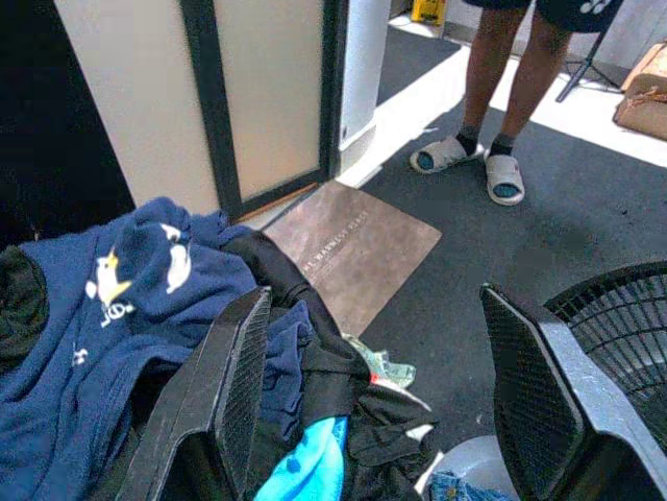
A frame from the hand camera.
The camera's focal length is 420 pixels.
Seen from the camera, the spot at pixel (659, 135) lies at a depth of one hundred forty-three centimetres.
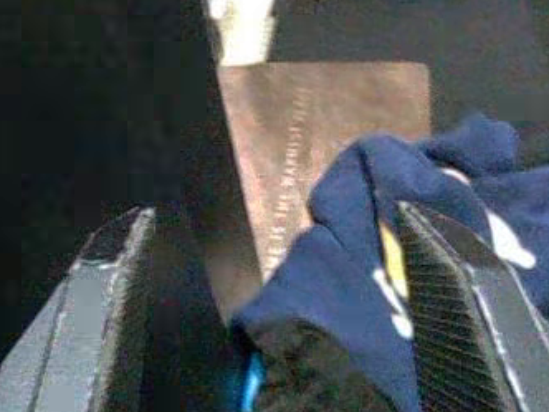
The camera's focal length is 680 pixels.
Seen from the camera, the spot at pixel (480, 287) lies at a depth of nine centimetres.
